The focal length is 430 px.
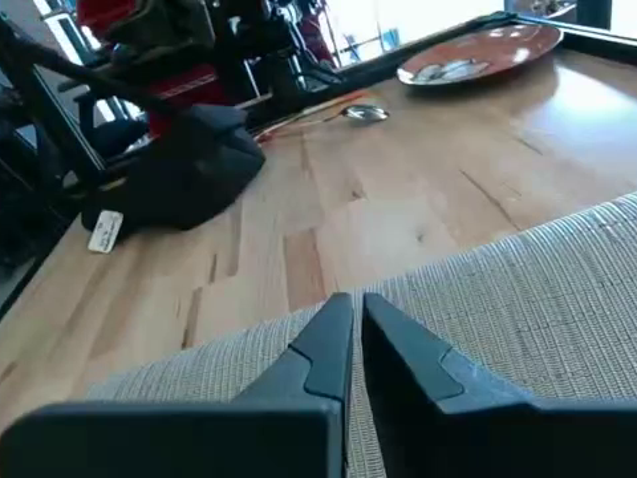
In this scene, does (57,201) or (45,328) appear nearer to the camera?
(45,328)

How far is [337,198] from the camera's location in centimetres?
42.3

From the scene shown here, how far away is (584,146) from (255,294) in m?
0.305

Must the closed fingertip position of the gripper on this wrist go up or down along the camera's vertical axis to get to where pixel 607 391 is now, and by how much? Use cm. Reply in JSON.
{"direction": "down", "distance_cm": 4.8}

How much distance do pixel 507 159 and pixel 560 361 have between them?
0.750ft

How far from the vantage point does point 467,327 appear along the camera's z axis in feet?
0.741

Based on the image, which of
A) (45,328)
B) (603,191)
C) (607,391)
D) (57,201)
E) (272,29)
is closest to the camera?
(607,391)

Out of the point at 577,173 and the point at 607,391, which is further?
the point at 577,173

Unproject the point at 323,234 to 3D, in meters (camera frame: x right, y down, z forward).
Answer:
(0.004, -0.004, 0.380)

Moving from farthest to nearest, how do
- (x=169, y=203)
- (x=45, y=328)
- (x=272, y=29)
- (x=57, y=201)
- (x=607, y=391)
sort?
(x=57, y=201) → (x=272, y=29) → (x=169, y=203) → (x=45, y=328) → (x=607, y=391)

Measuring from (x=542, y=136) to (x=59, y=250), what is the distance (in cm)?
59.0

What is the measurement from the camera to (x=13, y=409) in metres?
0.328

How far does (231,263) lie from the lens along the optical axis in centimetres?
39.2

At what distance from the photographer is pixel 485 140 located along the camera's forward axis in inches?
16.78

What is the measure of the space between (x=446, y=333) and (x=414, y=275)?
4.5 centimetres

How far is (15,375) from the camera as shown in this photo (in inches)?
14.38

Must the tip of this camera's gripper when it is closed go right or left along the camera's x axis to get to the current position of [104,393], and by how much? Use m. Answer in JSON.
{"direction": "left", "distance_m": 0.152}

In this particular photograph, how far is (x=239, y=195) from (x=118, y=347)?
22.6 centimetres

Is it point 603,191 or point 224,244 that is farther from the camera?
point 224,244

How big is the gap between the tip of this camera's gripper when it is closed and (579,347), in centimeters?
15.0

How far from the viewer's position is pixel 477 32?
716mm

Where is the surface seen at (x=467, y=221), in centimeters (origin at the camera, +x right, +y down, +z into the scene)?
(11.5, -1.4, 33.1)

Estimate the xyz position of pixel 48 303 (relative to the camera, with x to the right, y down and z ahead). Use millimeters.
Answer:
(-287, 68, 454)

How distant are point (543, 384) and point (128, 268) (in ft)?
1.295

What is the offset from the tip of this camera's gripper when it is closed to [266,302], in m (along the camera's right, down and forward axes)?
(-0.051, 0.030, 0.222)

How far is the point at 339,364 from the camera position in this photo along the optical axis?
6.8 cm

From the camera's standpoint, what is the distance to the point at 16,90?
2.097 feet
